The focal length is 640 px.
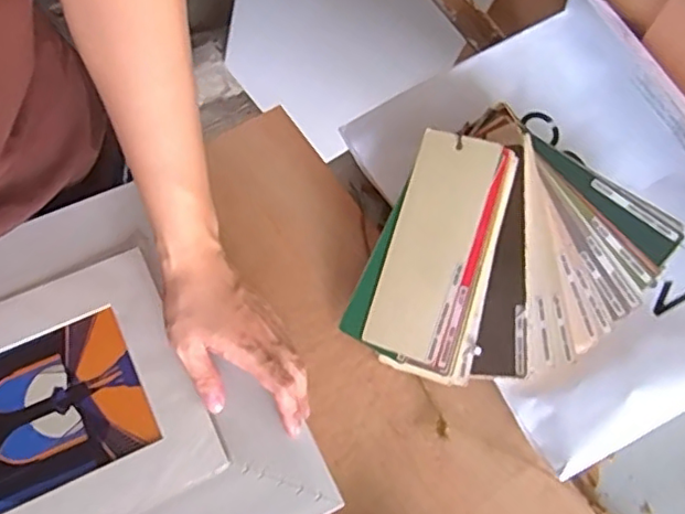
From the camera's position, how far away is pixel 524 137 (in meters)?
0.571

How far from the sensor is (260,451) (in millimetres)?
506

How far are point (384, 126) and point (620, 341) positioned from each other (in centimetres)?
29.0

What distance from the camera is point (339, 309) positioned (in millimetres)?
601

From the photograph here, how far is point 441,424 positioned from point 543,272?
160 mm

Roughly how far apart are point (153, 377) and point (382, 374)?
0.671 feet

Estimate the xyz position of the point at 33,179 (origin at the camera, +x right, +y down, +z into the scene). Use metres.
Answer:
(-0.249, -0.062, 0.503)

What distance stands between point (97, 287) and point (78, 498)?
0.168 meters

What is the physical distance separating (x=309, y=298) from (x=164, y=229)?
18.5cm

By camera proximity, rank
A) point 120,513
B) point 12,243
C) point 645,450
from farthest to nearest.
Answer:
point 645,450 → point 12,243 → point 120,513

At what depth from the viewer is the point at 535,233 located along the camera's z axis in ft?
1.863

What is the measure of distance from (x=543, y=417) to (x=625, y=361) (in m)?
0.088

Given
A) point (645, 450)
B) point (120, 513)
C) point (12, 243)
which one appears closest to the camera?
point (120, 513)

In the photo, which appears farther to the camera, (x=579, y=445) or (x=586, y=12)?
(x=586, y=12)

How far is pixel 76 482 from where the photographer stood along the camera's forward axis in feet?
1.597

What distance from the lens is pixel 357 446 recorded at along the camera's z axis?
56.8 centimetres

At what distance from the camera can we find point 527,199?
0.571 meters

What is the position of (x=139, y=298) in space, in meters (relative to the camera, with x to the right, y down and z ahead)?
(-0.173, 0.035, 0.538)

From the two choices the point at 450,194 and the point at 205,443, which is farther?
the point at 450,194

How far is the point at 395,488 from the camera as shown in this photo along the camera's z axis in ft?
1.825

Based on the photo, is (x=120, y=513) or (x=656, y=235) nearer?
(x=120, y=513)

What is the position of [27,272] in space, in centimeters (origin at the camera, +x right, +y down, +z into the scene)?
(-27.2, 1.4, 53.8)

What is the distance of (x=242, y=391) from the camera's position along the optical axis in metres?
0.519
